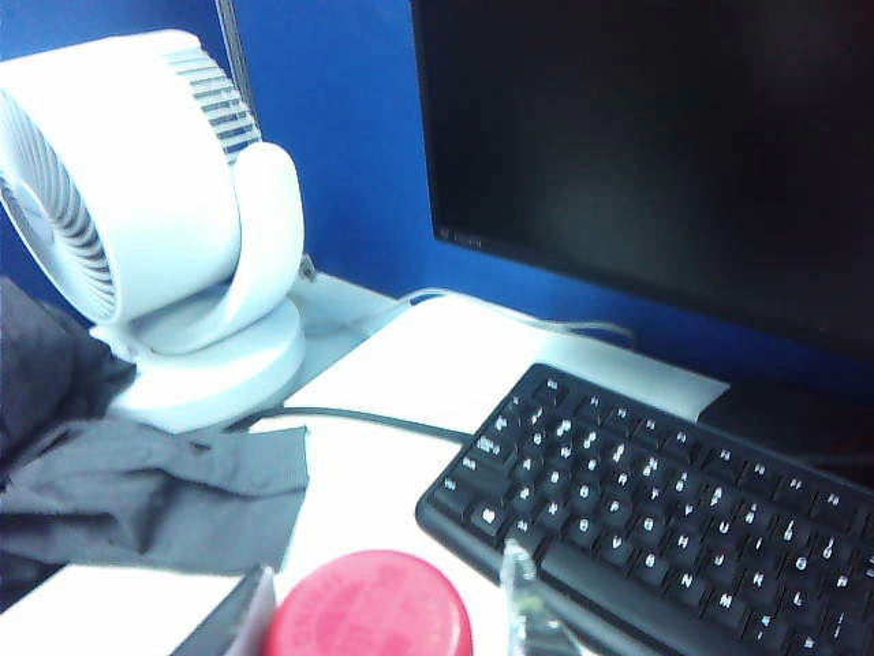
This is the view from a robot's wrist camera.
If the robot's leftward approach in the camera view was meant to end in line with the white desk fan, which error did it make, stopped short or overshot?
Stopped short.
Suppose the picture is mirrored top-to-bottom. Is the dark monitor then to the right or left of the white desk fan?
Right.
